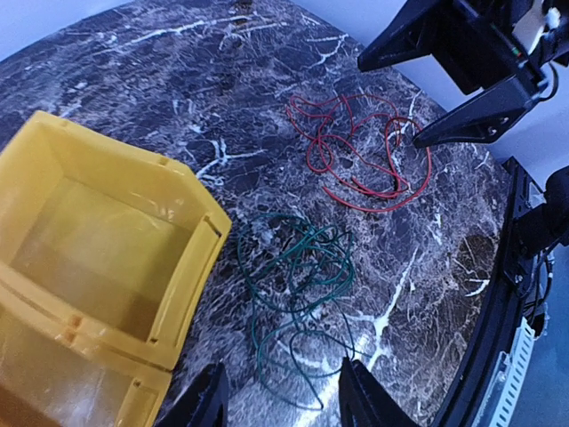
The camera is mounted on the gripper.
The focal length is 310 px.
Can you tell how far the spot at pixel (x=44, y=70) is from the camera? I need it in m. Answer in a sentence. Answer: The z-distance from the camera to the spot at pixel (x=44, y=70) is 0.289 m.
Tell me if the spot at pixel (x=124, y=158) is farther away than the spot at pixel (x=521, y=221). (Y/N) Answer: N
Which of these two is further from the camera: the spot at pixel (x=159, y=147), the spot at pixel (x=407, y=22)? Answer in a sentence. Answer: Comparing the spot at pixel (x=407, y=22) and the spot at pixel (x=159, y=147), the more distant object is the spot at pixel (x=159, y=147).
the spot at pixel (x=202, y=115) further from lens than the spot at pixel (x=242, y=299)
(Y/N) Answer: Y
